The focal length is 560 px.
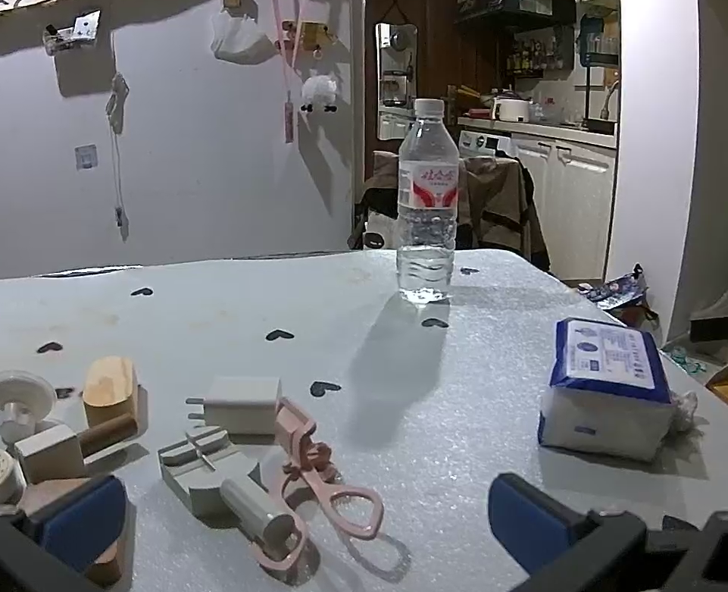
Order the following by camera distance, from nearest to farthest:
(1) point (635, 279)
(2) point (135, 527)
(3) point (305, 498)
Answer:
(2) point (135, 527) → (3) point (305, 498) → (1) point (635, 279)

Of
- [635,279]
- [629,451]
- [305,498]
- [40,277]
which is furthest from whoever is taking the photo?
[635,279]

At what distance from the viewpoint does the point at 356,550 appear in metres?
0.274

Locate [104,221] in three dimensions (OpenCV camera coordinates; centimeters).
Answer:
(-64.0, -19.4, 129.4)

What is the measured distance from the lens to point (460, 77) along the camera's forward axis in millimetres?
3439

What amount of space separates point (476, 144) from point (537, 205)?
2.197 feet

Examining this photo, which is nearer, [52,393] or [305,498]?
[305,498]

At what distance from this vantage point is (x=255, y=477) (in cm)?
30.9

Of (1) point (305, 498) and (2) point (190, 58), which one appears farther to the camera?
(2) point (190, 58)

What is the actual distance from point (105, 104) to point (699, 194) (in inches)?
66.99

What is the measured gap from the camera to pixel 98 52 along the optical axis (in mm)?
1159

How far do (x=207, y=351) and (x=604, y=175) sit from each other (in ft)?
6.295

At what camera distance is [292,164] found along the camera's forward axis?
1.353 meters

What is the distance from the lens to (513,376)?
466mm

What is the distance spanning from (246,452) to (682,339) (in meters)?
1.758

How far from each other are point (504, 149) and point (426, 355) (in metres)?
2.531

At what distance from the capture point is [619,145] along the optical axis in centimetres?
190.1

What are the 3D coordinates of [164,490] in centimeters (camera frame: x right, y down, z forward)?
(-12.0, 11.7, 31.2)

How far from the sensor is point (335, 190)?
1.395 meters

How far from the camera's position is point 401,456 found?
0.356 m

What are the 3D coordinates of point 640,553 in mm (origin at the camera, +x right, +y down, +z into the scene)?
(46, 40, 76)

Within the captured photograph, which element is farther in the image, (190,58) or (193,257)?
(193,257)

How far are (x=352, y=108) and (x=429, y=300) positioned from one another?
0.840 meters
